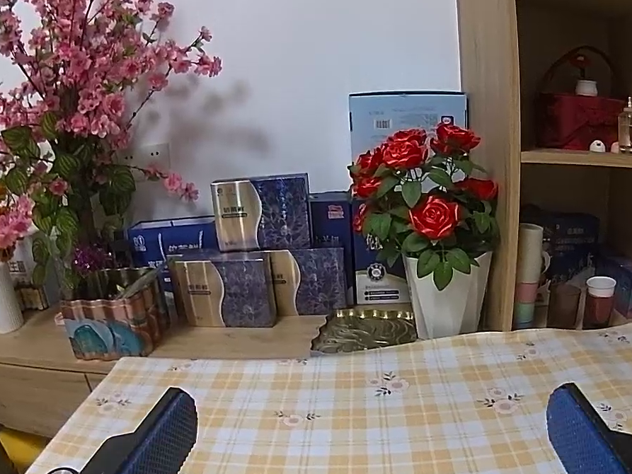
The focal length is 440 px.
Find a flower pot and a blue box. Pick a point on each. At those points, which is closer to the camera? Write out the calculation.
Flower pot: at (448, 312), depth ≈ 81.1 cm
Blue box: at (330, 210), depth ≈ 99.4 cm
Depths: 81.1 < 99.4
Closer: flower pot
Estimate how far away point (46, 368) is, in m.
0.803
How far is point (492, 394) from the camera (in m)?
0.641
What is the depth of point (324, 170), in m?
1.076
